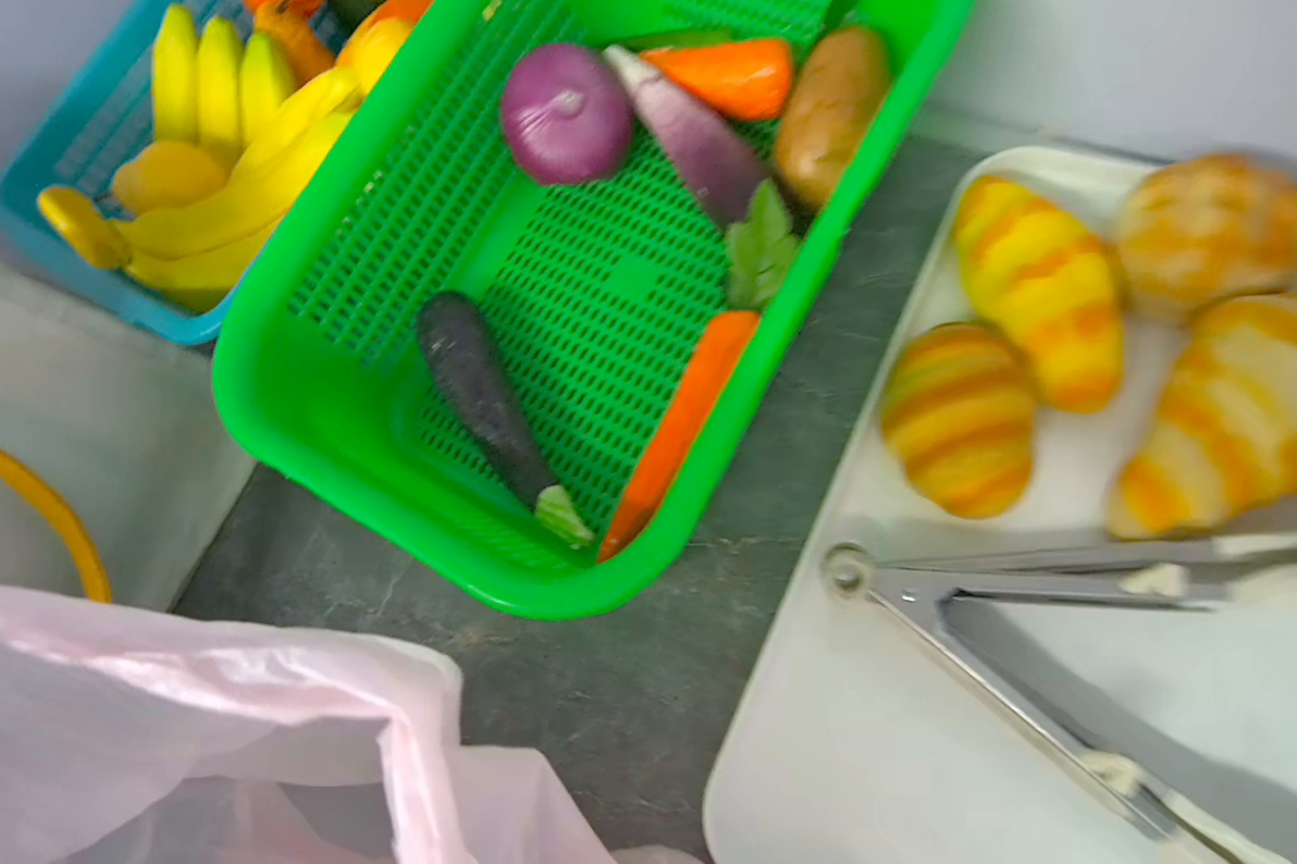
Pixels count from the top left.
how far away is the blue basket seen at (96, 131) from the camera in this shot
494 millimetres
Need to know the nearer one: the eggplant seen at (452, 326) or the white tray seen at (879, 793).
The white tray
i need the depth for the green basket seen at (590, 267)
443 millimetres
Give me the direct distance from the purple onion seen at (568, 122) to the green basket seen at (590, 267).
74 millimetres
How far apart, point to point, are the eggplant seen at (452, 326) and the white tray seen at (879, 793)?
310 millimetres
